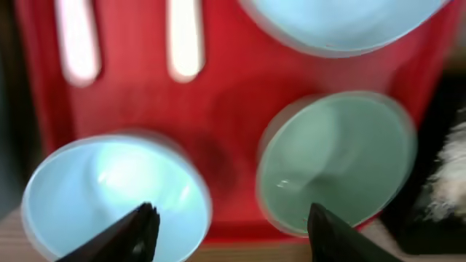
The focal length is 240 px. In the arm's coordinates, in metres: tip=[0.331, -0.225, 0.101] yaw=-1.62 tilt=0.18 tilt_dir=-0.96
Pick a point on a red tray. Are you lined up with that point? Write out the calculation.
Red tray: pixel (214, 112)
Spot straight below the gripper: (214, 128)
Error right in the image ≈ 0.000 m
Error up in the image ≈ 0.014 m
Image right, in the arm's axes = (cos(yaw), sin(yaw)) = (cos(-1.62), sin(-1.62)) = (-0.049, -0.999)
Image up, in the arm's axes = (-sin(yaw), cos(yaw)) = (0.999, -0.049)
Move = error right * image right + error up * image up = 0.000 * (-0.049, -0.999) + 0.014 * (0.999, -0.049) = (0.014, -0.001) m
Target = tip + move = (0.331, -0.225) + (0.014, -0.001) = (0.345, -0.226) m
Distance to move = sqrt(0.014^2 + (-0.001)^2) = 0.014 m
Lined up (within 0.02 m)? 0.014 < 0.02, so yes
